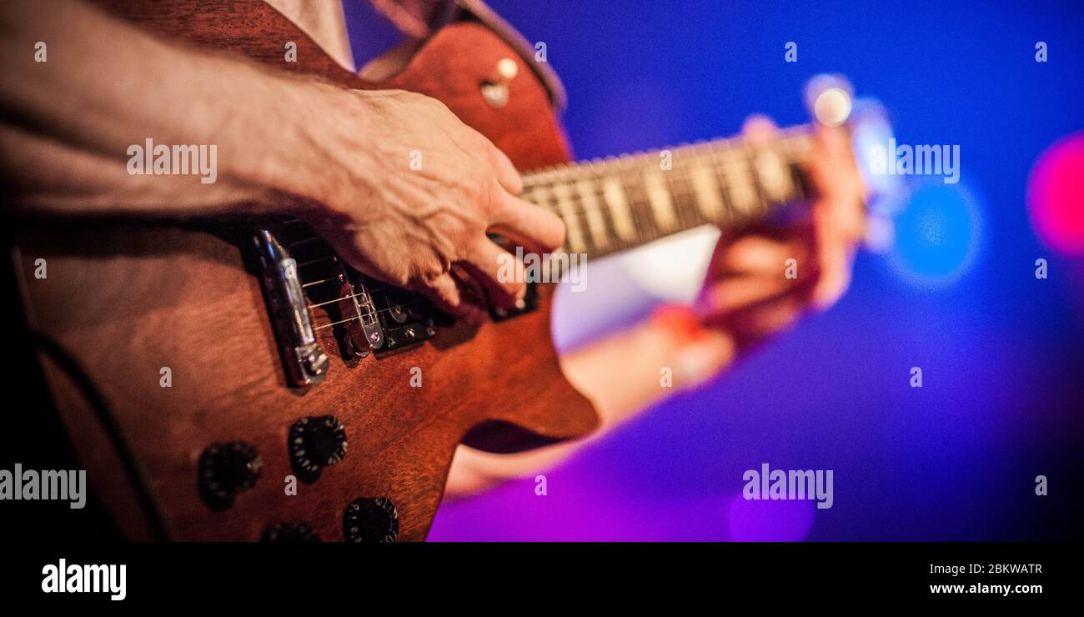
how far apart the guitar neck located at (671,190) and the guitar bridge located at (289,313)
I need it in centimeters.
Straight line: 33.5 centimeters.
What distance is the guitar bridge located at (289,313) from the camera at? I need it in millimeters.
442 millimeters.
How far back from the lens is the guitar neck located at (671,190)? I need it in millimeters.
Maybe 664 millimeters.
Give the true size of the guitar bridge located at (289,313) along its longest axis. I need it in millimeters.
85 millimeters end to end.
